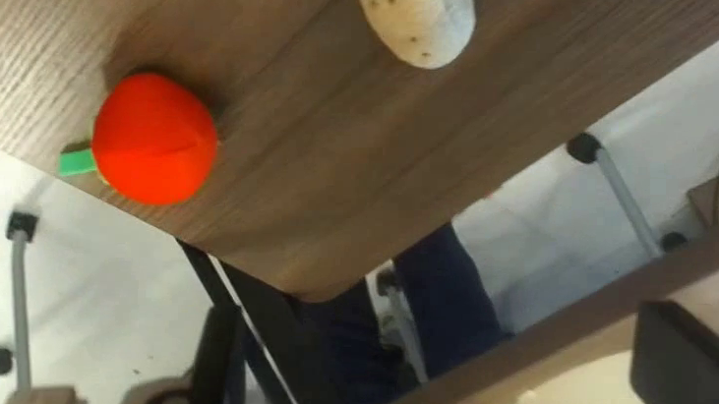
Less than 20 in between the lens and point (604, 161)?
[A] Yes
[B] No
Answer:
[B] No
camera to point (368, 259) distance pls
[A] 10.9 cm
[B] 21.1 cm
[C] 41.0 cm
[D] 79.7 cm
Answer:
[C] 41.0 cm
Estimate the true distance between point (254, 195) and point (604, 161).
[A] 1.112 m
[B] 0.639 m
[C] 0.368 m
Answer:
[A] 1.112 m
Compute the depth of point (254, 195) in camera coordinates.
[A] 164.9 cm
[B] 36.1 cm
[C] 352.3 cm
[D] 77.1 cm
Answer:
[B] 36.1 cm
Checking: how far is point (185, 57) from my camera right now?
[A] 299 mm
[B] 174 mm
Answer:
[A] 299 mm
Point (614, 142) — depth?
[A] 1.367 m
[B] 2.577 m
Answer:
[A] 1.367 m
